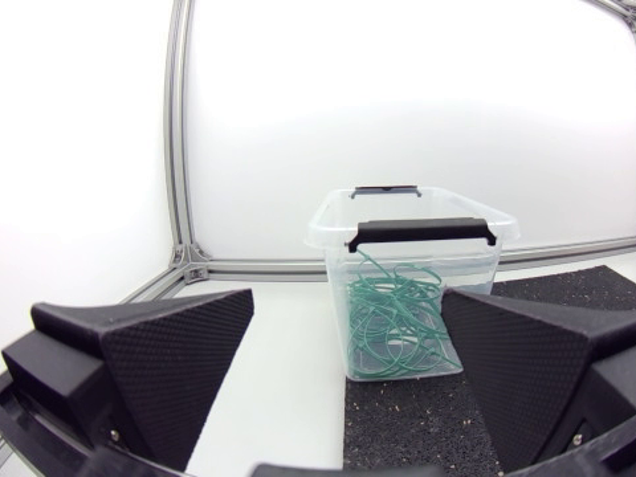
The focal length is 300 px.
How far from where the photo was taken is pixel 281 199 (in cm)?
62.8

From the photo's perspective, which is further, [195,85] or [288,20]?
[195,85]

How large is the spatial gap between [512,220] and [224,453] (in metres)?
0.332

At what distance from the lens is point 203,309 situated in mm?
77

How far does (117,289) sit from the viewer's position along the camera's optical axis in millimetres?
440

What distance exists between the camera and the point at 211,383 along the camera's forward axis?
0.079 m

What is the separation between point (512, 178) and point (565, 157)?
177 mm

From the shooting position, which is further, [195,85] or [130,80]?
[195,85]

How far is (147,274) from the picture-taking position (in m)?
0.532

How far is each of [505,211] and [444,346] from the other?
46.0 centimetres

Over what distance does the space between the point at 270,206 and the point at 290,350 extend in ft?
1.109

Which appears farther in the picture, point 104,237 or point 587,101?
point 587,101

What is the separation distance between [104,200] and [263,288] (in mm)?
346

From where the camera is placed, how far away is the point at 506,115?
52.4cm

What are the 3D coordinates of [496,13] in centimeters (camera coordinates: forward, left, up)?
(45.7, -40.2, 51.7)

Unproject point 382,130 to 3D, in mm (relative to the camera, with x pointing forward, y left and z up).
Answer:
(569, -128, 218)

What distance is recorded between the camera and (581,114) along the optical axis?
0.487 metres

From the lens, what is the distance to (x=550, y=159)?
53.3 cm

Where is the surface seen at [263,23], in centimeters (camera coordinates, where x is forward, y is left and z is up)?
(53.0, 13.4, 46.7)

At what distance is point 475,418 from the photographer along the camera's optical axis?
0.218m

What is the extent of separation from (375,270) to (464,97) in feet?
1.644
